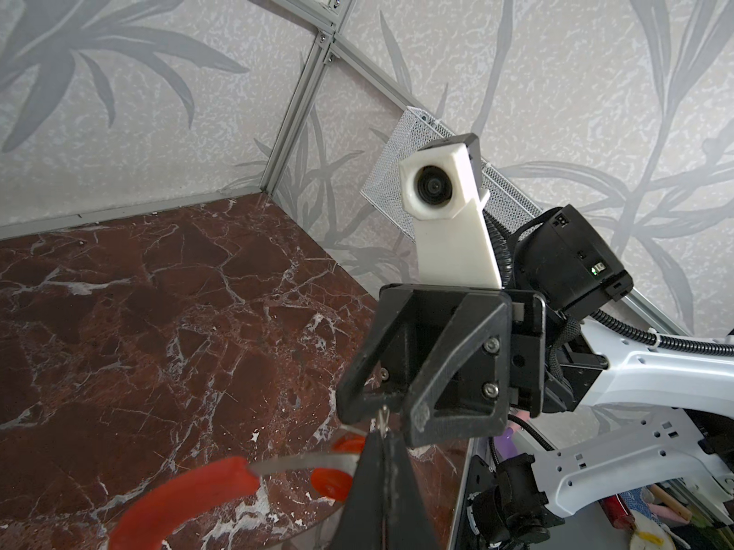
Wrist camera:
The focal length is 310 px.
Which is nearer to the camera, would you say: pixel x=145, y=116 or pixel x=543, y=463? pixel x=543, y=463
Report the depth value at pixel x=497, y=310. approximately 14.5 cm
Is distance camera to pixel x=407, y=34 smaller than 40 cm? no
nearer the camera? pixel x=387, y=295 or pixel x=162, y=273 pixel x=387, y=295
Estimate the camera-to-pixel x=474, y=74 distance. approximately 57.6 cm
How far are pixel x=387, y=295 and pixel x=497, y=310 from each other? approximately 6.3 cm
